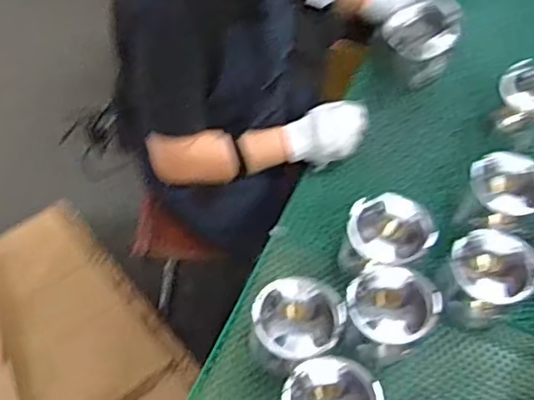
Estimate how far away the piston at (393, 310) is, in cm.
78.8
